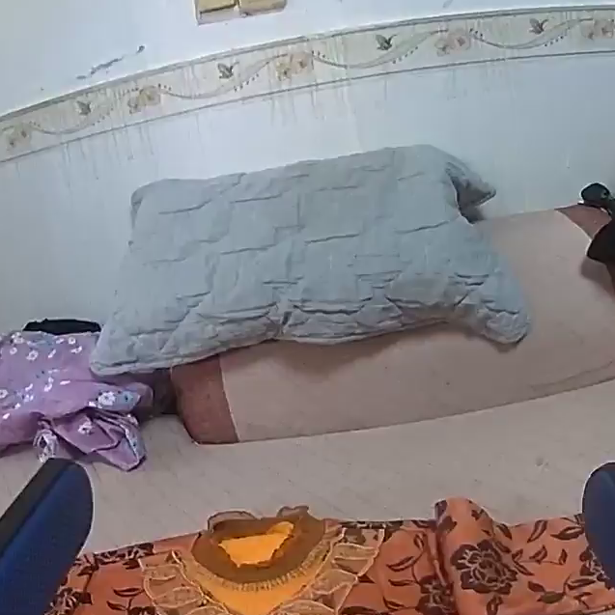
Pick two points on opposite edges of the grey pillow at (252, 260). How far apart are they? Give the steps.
Physical span ≈ 57.6 cm
Opposite edges: (119, 270), (488, 243)
Span in pixels = √((488 − 119)² + (270 − 243)²) = 370 px
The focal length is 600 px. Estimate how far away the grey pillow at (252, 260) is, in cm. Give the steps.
Depth = focal length × physical span ÷ span in pixels = 600 × 57.6 ÷ 370 = 93.4 cm
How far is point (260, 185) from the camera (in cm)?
100.9
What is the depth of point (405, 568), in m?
0.562
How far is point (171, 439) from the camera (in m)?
0.910
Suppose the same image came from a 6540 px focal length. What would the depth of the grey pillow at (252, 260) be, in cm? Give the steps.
Depth = focal length × physical span ÷ span in pixels = 6540 × 57.6 ÷ 370 = 1018.1 cm
